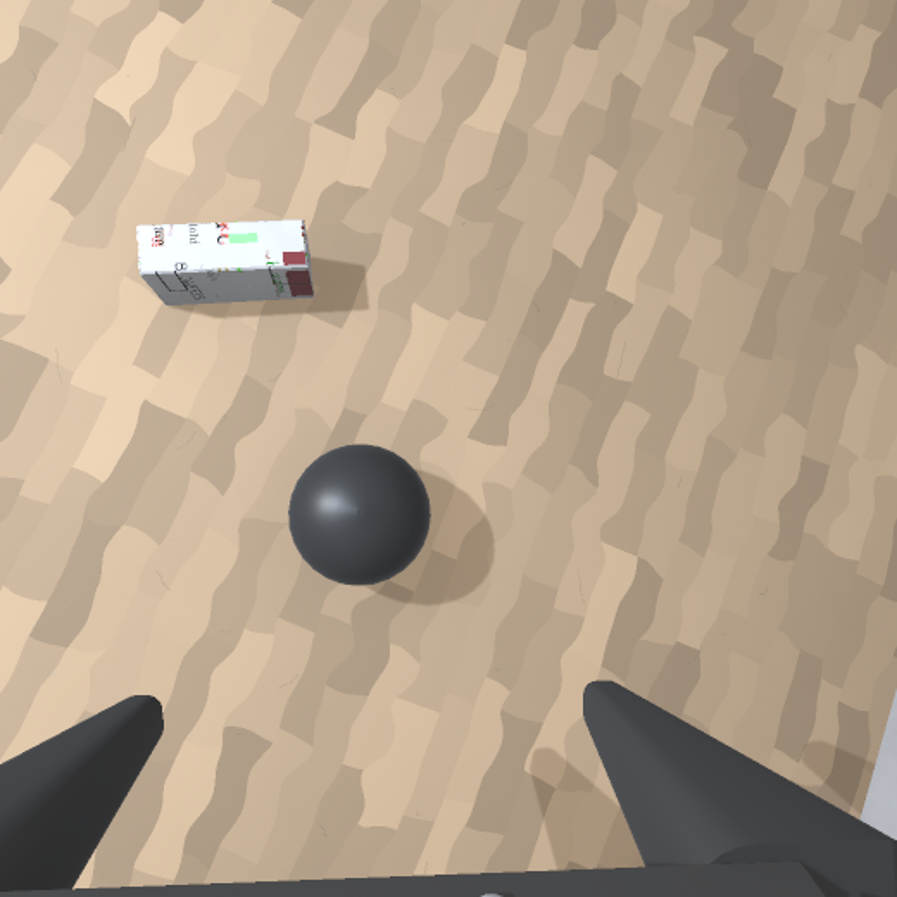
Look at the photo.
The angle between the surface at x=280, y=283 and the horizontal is 90 degrees.
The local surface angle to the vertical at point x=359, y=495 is 78 degrees.
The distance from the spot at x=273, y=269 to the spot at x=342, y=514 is 4.2 inches.
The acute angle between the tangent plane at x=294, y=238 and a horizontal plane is 1 degree.
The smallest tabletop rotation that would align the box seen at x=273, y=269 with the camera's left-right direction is 6 degrees.
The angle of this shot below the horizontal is 78 degrees.
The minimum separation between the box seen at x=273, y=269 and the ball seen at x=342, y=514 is 3.0 inches.
